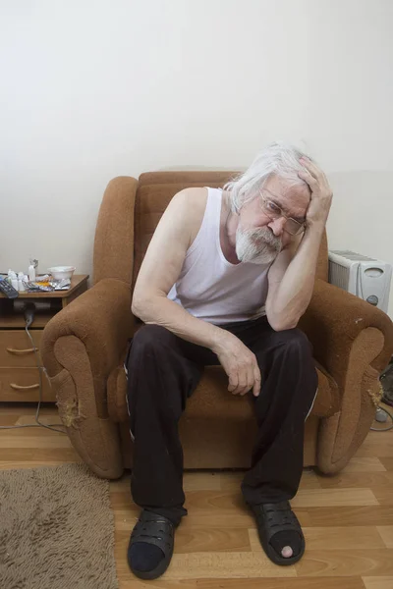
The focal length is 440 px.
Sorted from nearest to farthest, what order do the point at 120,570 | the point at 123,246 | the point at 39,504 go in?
the point at 120,570, the point at 39,504, the point at 123,246

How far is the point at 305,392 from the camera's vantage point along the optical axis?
1.09m

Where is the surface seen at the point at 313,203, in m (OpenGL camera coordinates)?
(0.29, 0.23, -1.09)

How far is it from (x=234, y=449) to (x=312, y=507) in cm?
27

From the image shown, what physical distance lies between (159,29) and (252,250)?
1.15m

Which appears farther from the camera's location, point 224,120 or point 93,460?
point 224,120

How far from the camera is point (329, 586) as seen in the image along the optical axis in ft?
3.34

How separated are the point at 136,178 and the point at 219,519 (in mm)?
1345

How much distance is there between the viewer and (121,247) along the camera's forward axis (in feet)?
5.27

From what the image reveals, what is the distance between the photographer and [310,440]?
4.42ft

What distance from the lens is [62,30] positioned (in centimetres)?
173

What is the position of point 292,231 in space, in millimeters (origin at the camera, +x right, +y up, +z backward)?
(249, 165, -1135)

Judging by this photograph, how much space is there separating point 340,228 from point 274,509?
125cm

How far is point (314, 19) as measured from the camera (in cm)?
172

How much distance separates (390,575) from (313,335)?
64cm

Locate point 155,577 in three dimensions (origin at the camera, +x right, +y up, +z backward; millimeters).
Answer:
(-97, -671, -1032)

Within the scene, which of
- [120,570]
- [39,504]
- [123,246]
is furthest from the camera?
[123,246]

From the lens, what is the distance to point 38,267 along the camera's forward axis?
1.97m

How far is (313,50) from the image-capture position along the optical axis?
175 centimetres

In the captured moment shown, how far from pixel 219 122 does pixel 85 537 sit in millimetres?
1558

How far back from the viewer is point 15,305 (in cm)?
188

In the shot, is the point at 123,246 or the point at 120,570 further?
the point at 123,246

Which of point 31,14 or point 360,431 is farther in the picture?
point 31,14
